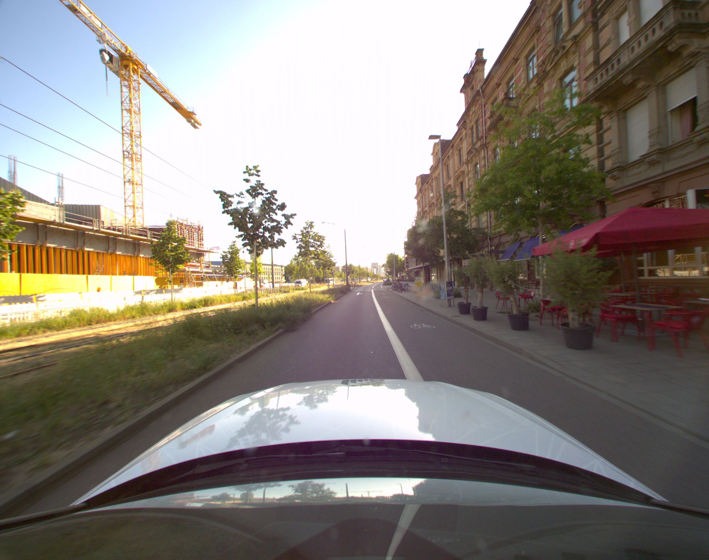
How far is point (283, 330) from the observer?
25.5ft

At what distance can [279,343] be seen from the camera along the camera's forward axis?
6.58 metres

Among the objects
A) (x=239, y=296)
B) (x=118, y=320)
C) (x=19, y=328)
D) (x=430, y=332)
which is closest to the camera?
(x=430, y=332)

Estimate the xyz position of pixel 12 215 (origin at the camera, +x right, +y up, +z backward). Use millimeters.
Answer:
(-13183, 2349, -10069)

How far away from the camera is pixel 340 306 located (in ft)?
52.7

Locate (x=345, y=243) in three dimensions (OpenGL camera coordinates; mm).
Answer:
(-2316, 5662, -43082)

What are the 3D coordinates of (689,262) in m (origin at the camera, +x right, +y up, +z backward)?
(11.13, 0.52, -8.95)

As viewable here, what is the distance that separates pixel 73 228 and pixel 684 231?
39.2 m

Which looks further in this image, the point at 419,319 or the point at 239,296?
the point at 239,296

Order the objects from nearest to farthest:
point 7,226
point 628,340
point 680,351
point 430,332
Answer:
point 680,351 → point 628,340 → point 430,332 → point 7,226

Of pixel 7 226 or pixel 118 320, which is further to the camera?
pixel 118 320

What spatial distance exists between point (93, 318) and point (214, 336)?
31.4 ft

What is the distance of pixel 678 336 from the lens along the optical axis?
5345 millimetres

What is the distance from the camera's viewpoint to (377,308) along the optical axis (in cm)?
1459

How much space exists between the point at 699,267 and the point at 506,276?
7306mm

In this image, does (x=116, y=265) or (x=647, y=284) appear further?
(x=116, y=265)

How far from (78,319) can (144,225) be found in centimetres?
4344

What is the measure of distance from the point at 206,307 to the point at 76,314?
8404 millimetres

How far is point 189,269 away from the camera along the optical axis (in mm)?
36476

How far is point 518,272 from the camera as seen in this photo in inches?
282

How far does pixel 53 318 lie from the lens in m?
10.6

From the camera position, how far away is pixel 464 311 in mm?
10373

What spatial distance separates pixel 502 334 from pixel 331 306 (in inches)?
424
